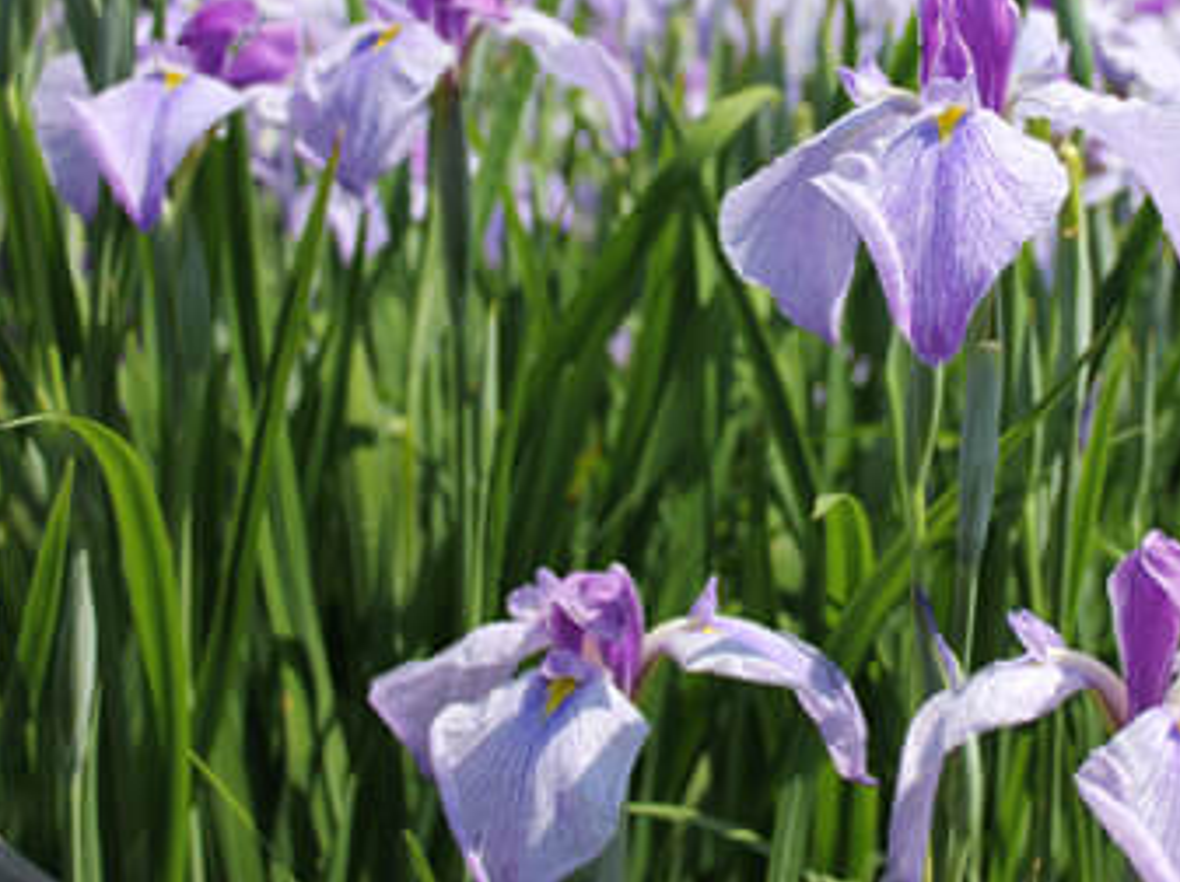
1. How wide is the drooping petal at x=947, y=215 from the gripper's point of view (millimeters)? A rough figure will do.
58 mm.
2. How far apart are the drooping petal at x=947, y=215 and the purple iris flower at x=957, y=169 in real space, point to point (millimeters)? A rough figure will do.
17 mm.
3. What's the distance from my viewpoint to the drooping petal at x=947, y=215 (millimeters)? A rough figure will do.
609 mm.
